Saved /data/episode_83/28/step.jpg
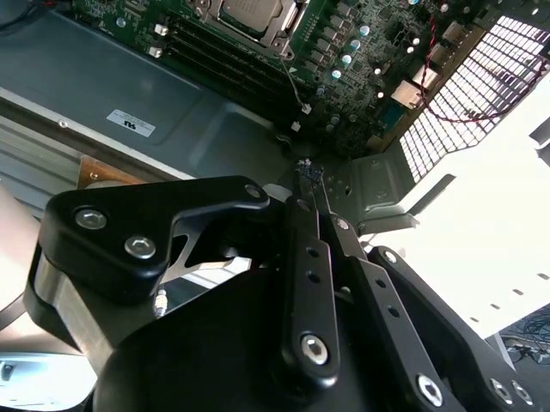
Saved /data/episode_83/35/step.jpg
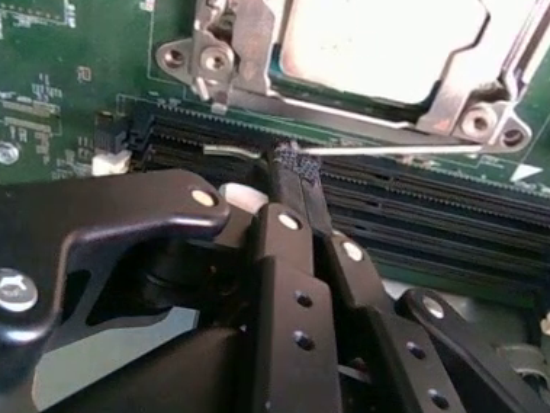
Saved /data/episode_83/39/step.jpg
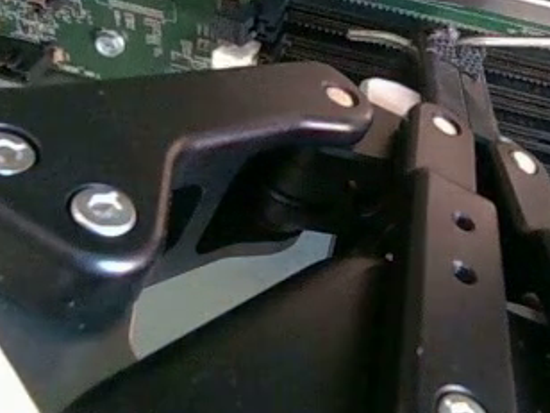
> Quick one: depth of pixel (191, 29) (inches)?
7.2
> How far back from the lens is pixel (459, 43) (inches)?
5.9
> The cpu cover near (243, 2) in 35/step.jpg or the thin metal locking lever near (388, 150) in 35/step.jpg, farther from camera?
thin metal locking lever
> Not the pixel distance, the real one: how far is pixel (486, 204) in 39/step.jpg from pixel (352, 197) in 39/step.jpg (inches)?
0.9
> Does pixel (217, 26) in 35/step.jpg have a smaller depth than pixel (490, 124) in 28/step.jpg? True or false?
true
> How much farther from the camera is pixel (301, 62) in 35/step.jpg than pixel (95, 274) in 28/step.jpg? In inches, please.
2.9
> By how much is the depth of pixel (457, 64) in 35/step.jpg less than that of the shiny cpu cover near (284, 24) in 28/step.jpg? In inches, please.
5.5
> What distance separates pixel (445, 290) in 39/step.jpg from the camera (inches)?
3.1
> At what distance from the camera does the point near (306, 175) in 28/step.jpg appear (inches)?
5.9
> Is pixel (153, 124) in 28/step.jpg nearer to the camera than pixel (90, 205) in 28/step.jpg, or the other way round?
pixel (90, 205) in 28/step.jpg
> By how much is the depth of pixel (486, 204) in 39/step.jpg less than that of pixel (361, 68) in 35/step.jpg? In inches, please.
1.7
